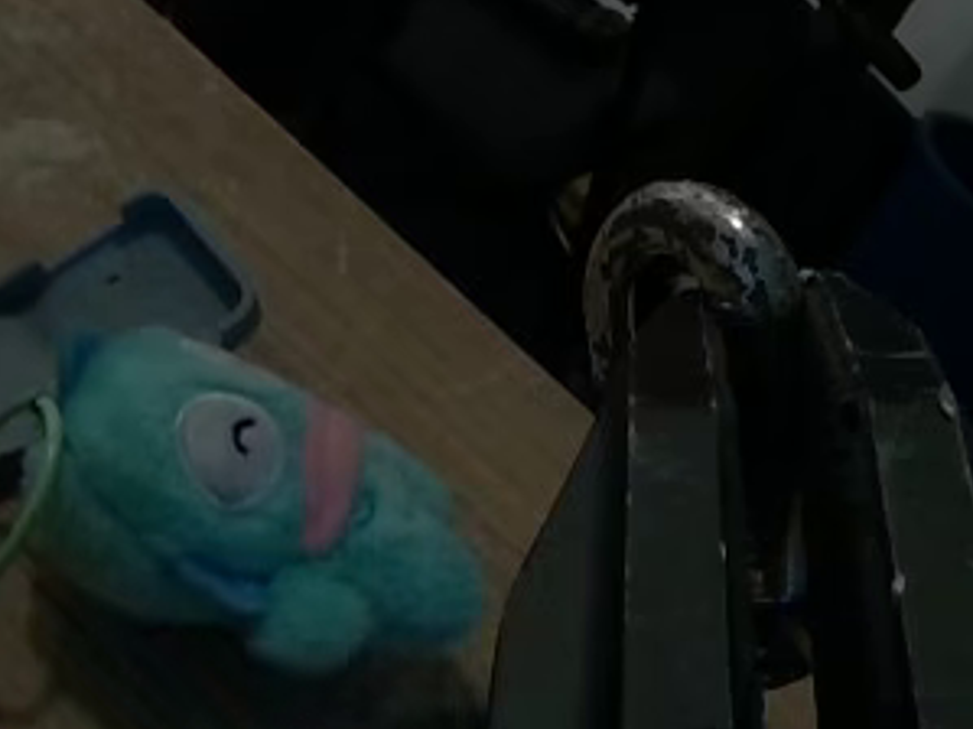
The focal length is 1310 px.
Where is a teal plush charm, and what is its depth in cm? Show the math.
Position in the image: (226, 499)
Edge pixels: (66, 444), (482, 586)
Size in pixels = √((482 − 66)² + (586 − 444)²) = 440 px
True size ≈ 8.9 cm
Depth = focal length × true size / size in pixels = 1310 × 8.9 / 440 = 26.5 cm
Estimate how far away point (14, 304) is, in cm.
31.0
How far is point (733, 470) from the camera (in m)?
0.080
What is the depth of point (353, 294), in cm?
38.7
